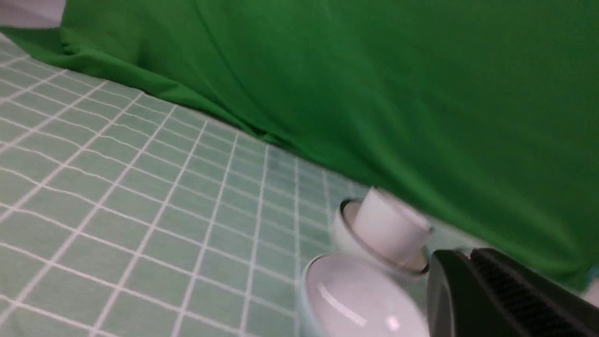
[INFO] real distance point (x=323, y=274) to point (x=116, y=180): 21.2 cm
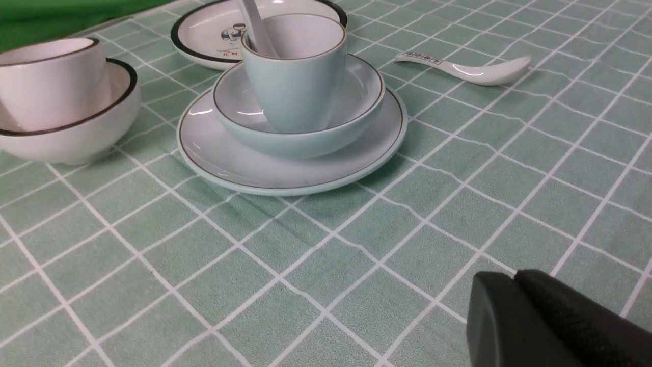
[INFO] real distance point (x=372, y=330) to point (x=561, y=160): 20.4 cm
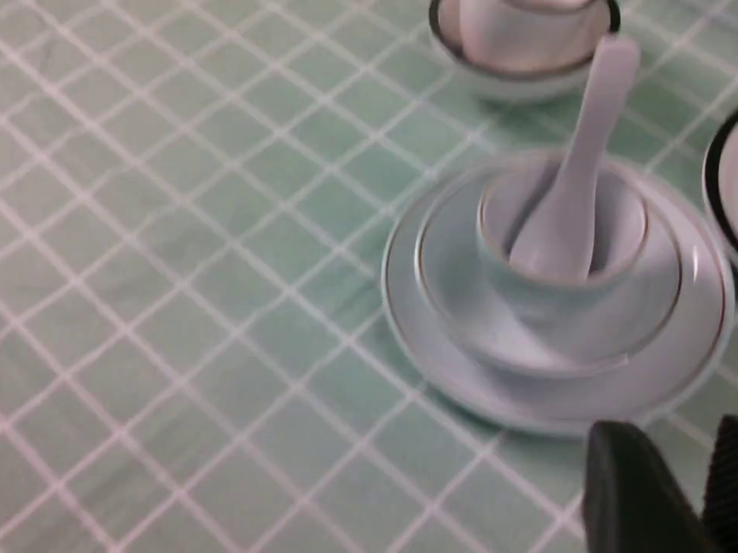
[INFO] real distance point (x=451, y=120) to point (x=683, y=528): 39.3 cm
